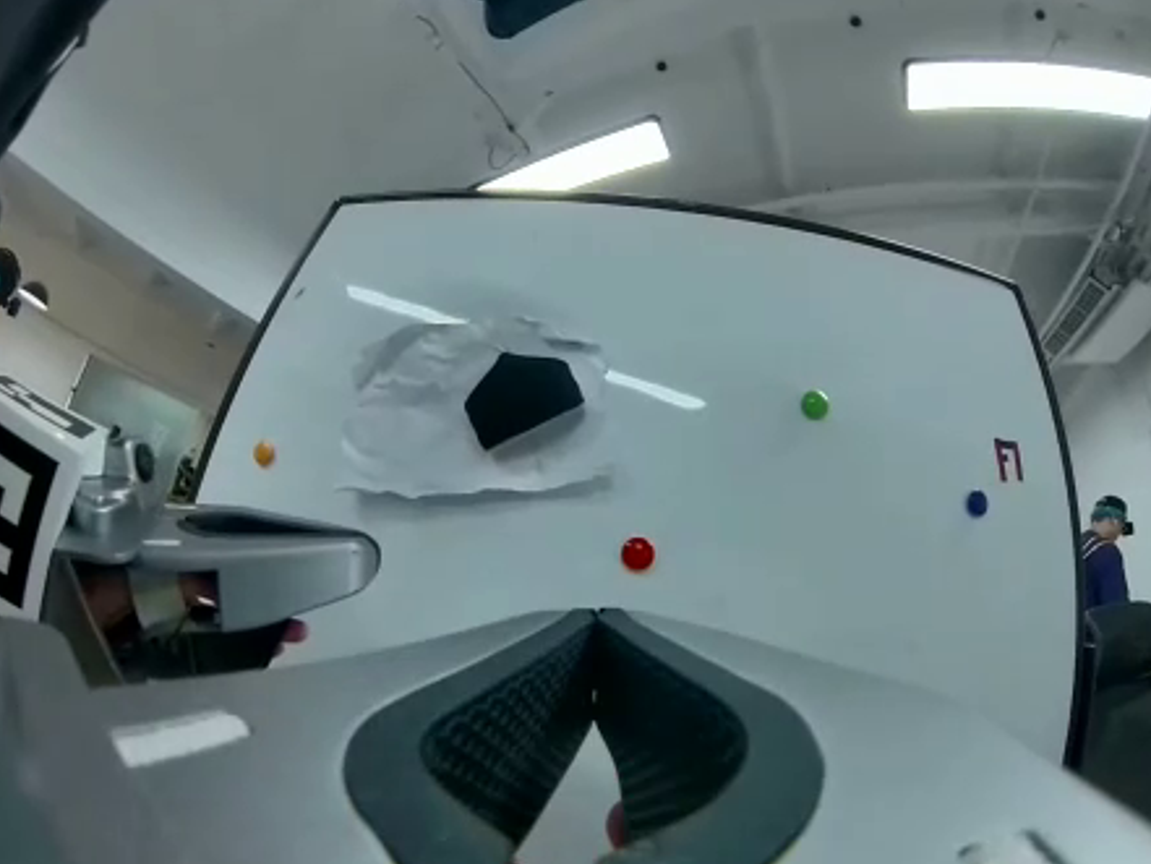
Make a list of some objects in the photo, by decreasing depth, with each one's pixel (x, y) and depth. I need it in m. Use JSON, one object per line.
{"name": "crumpled white paper", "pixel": [405, 432], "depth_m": 0.400}
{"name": "whiteboard", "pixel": [828, 445], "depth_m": 0.382}
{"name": "black pentagon piece", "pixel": [520, 395], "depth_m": 0.374}
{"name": "red object", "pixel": [638, 554], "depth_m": 0.351}

